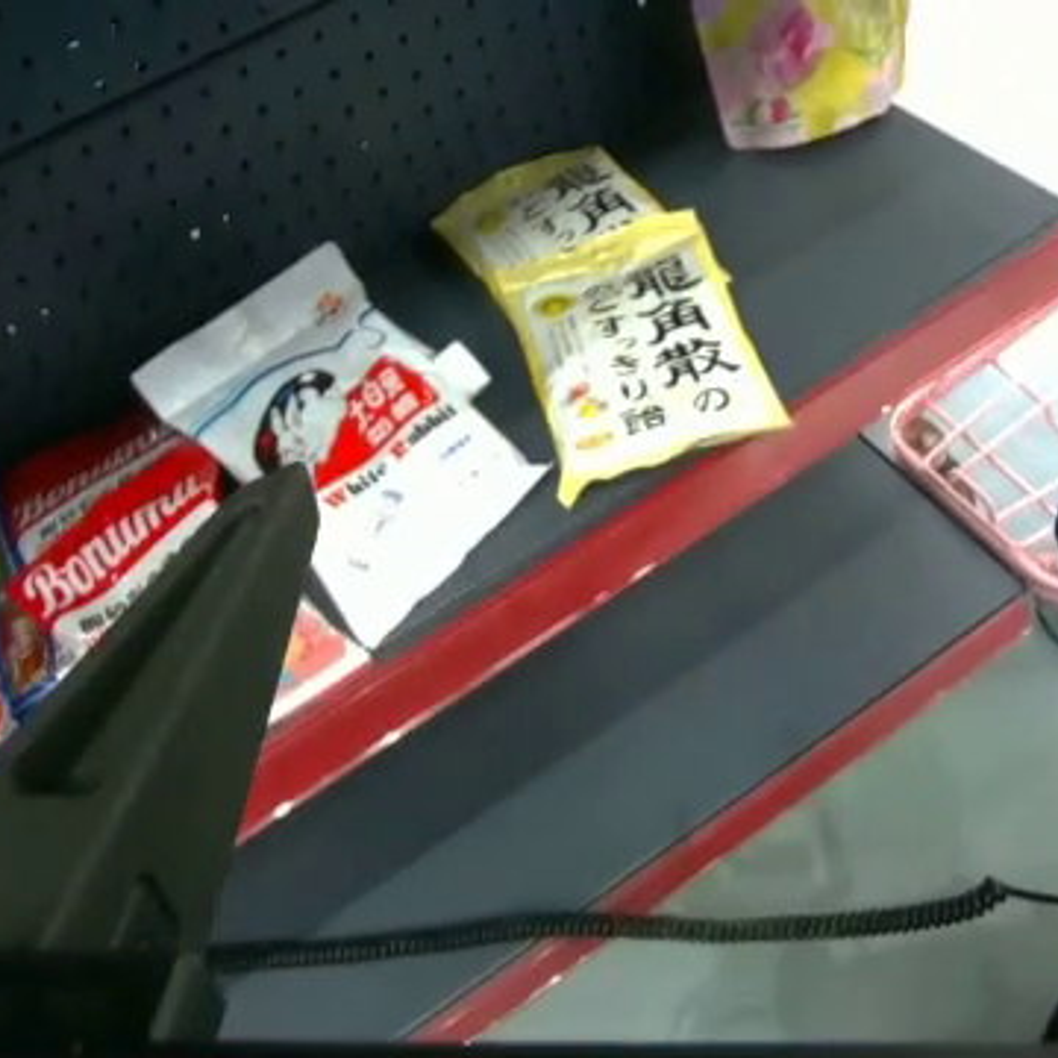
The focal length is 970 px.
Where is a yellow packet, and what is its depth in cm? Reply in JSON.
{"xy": [653, 386], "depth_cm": 55.1}
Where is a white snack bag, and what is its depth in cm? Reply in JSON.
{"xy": [301, 383], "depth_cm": 56.2}
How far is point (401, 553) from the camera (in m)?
0.523
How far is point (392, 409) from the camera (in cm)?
54.8
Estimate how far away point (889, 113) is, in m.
0.696
